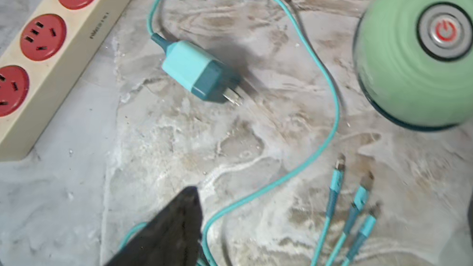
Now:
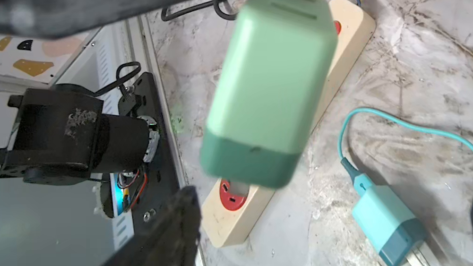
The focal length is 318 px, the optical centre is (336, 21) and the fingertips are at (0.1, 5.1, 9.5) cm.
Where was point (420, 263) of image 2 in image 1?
[235, 101]
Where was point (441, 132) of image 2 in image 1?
out of view
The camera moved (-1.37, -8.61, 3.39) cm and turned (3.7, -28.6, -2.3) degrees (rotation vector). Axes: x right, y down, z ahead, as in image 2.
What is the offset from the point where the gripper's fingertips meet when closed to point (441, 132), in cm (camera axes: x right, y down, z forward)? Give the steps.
Same point in image 1: out of view, so can't triangulate
Depth ≈ 24.8 cm
Right of the camera ≈ 8.2 cm
Down from the camera ≈ 8.1 cm
Offset = (right, down, depth) - fingertips = (8.2, 8.1, 24.8) - (0.1, 5.1, 9.5) = (8.1, 3.0, 15.3) cm
Between the fingers? no
